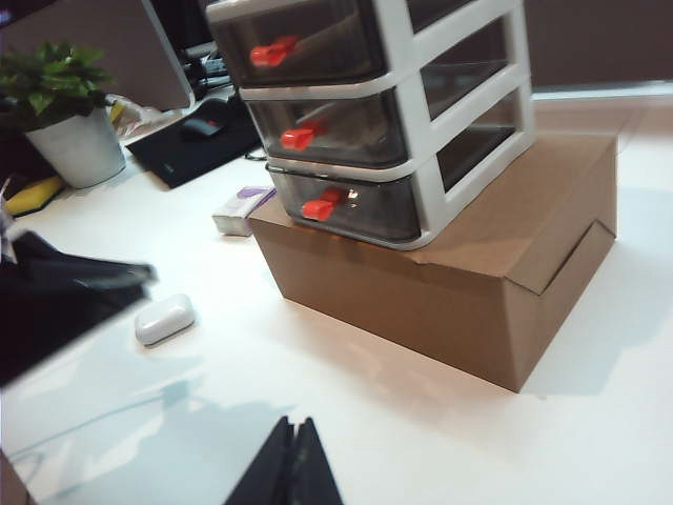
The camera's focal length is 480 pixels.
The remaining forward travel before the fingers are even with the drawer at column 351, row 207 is 0.221 m.
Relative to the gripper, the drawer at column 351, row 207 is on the right.
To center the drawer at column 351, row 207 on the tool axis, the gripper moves 0.010 m right and 0.058 m down.
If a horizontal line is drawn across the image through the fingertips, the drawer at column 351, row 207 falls above it.
